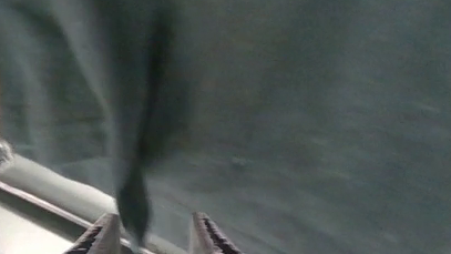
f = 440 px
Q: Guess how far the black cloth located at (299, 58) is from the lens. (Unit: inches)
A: Around 6.0 in
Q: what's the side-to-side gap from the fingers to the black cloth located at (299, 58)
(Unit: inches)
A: Right 2.0 in
